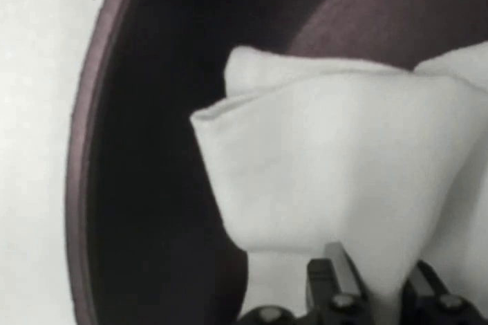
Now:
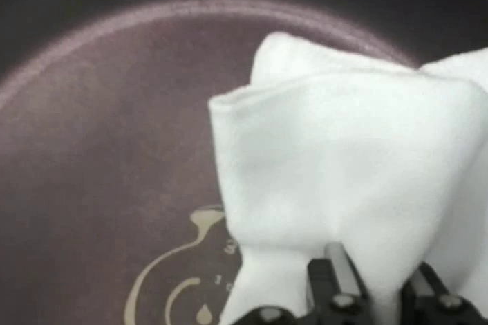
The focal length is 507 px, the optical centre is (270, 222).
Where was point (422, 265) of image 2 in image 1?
moved
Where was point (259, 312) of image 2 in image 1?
on the gripper
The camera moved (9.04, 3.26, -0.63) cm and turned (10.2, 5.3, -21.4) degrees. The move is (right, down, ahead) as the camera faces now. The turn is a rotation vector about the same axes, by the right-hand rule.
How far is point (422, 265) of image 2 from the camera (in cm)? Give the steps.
Same point in image 1: it moved, so can't triangulate
Depth by eye: about 15.2 cm
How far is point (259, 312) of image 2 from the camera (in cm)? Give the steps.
Same point in image 1: it moves with the camera, so can't triangulate
Depth by eye: about 12.2 cm
